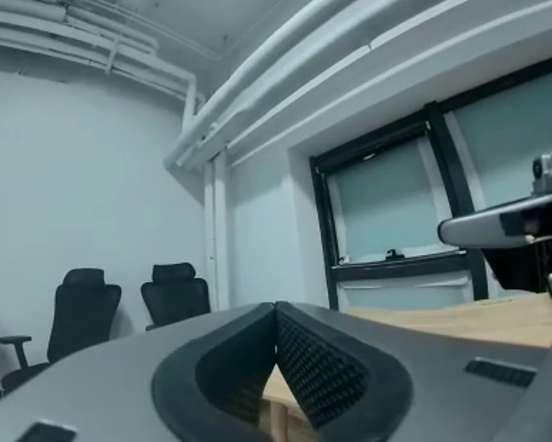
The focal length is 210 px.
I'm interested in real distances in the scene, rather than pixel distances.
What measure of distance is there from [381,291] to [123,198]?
211.6cm

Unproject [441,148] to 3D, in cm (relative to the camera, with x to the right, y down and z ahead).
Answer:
(93.5, -39.1, 99.4)

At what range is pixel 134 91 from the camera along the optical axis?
5.833 feet

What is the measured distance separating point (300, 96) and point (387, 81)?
0.540 metres

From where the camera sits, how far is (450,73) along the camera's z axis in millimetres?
759

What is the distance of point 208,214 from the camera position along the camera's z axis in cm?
181.1

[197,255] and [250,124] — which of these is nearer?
[250,124]

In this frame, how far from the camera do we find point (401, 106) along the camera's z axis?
41.15 inches

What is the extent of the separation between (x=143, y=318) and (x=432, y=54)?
8.719 ft

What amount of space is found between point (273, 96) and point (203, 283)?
1.508m

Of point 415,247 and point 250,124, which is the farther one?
point 250,124

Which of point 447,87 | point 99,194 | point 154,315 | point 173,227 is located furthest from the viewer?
point 173,227

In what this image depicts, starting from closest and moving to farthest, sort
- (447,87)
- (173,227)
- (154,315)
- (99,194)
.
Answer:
(447,87) → (154,315) → (99,194) → (173,227)

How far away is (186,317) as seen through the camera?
1.452 metres

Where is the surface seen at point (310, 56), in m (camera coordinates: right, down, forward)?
(0.178, -0.845, 0.919)

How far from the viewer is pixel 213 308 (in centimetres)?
169.1

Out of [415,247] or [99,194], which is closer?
[415,247]

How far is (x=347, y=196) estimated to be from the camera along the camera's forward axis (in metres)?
1.529

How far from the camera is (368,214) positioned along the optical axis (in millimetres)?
1410

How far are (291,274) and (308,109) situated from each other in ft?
3.709

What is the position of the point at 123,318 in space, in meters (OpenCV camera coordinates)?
(-1.209, 0.801, 1.445)

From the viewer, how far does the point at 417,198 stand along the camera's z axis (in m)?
1.179

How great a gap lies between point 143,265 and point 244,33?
8.135ft
